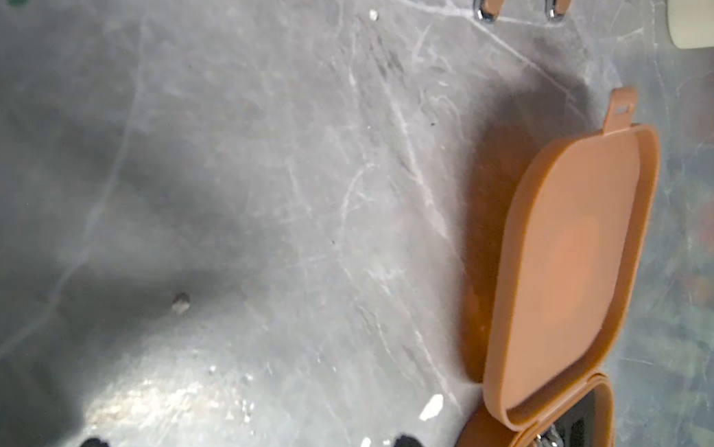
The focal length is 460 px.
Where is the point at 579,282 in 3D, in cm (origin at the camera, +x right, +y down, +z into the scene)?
(8.9, 2.2, 21.9)

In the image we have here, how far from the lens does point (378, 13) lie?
0.138 metres

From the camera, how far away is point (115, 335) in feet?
0.318

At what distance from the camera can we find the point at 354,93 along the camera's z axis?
136mm

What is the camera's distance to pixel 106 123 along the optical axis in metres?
0.088

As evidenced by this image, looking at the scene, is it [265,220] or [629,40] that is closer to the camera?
[265,220]

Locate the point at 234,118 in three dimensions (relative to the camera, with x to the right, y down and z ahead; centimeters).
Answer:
(-3.1, -2.5, 11.0)

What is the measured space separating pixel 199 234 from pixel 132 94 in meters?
0.035

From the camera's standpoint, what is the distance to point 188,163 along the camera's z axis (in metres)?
0.103

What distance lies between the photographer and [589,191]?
201 millimetres

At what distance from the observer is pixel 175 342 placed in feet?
0.354

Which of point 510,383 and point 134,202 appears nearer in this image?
point 134,202

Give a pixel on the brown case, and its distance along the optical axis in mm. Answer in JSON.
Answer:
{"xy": [563, 270], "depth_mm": 205}

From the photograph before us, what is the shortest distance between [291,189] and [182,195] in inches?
1.26

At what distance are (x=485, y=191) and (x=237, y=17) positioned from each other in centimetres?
12.0

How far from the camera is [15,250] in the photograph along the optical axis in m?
0.080

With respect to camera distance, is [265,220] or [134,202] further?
[265,220]

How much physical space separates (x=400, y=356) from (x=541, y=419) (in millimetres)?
78
